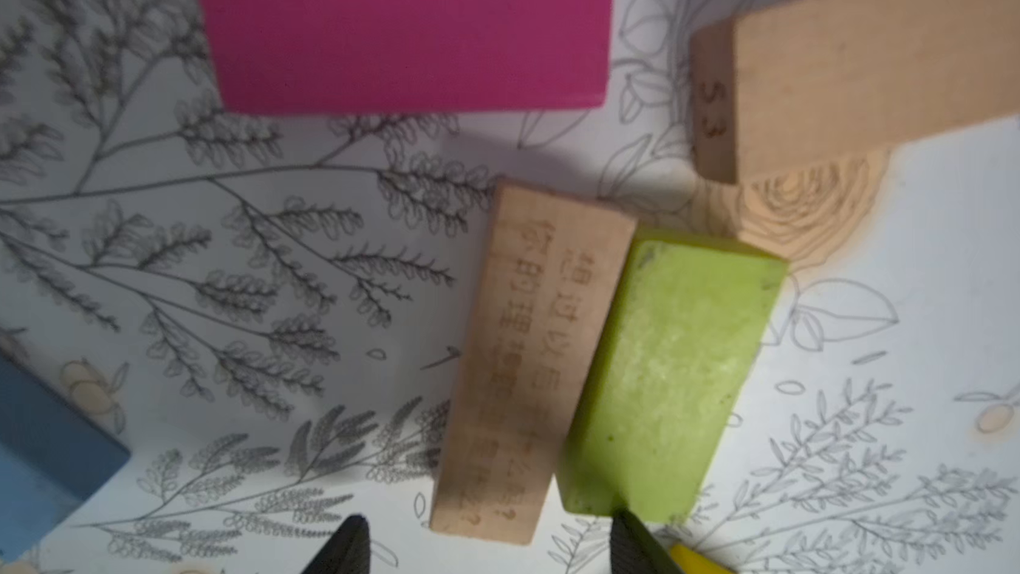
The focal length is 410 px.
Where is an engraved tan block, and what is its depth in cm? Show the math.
Pixel: (527, 365)
Edges: (495, 541), (568, 197)
Size in the image = √((568 − 495)² + (541 − 197)²) = 352 px
Actual size ≈ 7.4 cm
Distance = focal length × actual size ÷ size in the image = 410 × 7.4 ÷ 352 = 8.6 cm
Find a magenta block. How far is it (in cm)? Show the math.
Pixel: (414, 18)
Edges: (204, 26), (610, 26)
Size in the image = 610 − 204 = 406 px
Actual size ≈ 5.9 cm
Distance = focal length × actual size ÷ size in the image = 410 × 5.9 ÷ 406 = 6.0 cm
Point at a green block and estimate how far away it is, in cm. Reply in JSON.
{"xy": [670, 373], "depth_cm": 8.1}
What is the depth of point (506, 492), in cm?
9.1
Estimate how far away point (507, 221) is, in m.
0.071
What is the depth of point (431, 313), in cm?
9.1
